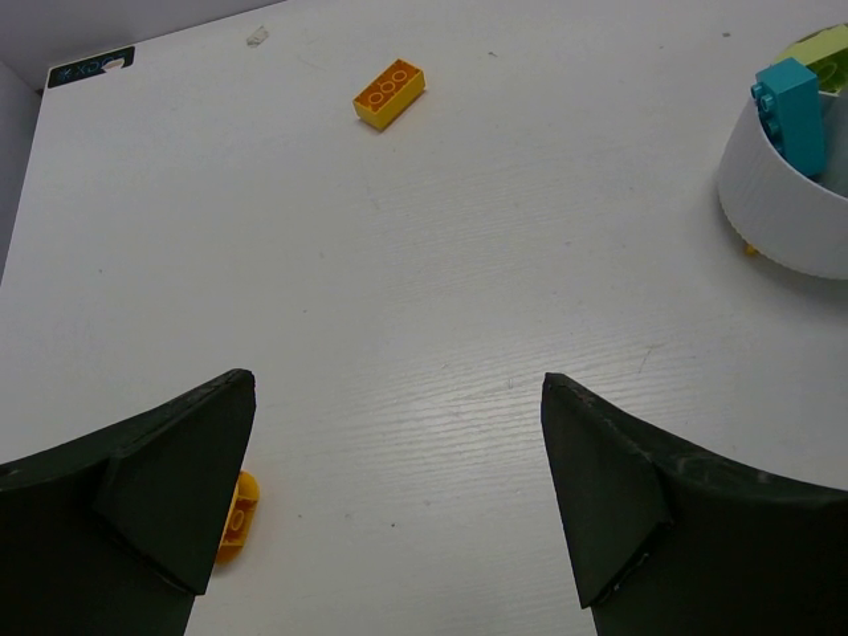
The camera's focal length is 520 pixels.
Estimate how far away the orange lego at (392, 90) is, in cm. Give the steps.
Actual size ≈ 7.1 cm
Edge pixels: (363, 119), (416, 69)
Size in the image = √((416 - 363)² + (119 - 69)²) = 73 px
Depth = focal length · actual size / size in the image = 520 · 7.1 / 73 = 50.6 cm
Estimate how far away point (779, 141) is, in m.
0.30
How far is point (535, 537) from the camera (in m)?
0.32
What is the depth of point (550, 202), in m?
0.42
